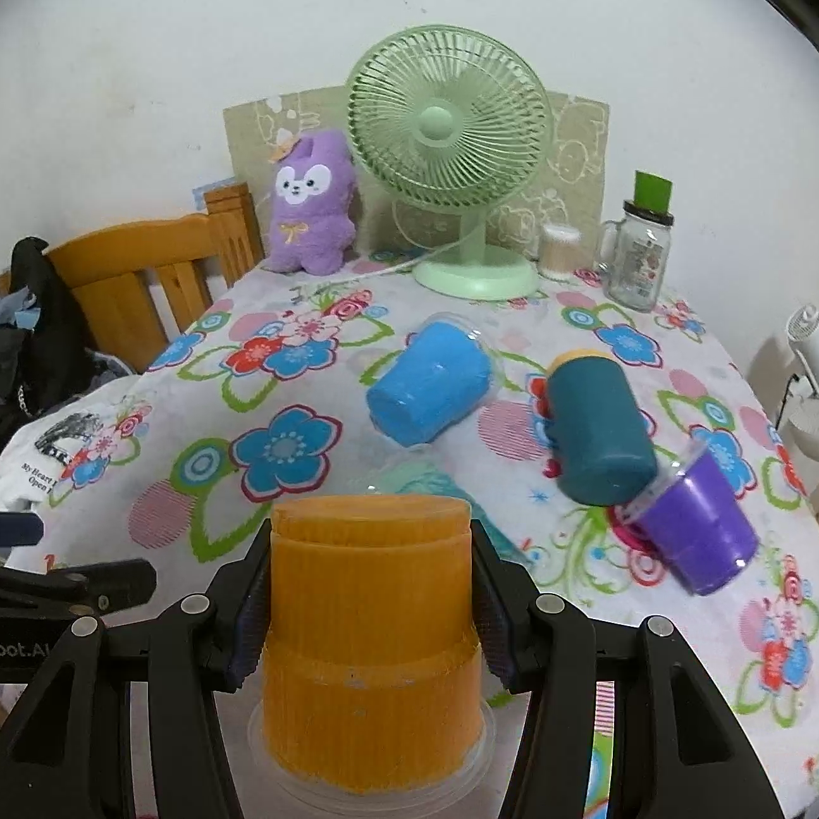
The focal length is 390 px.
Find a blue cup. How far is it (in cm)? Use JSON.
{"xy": [427, 391], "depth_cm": 24.4}
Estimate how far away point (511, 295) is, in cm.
43.2
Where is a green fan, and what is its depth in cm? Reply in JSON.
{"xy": [449, 155], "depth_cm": 29.8}
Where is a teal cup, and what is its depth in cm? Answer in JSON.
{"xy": [602, 430], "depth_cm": 20.5}
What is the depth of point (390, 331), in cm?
39.3
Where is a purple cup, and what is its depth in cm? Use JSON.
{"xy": [696, 534], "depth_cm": 14.9}
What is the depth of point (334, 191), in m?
0.461
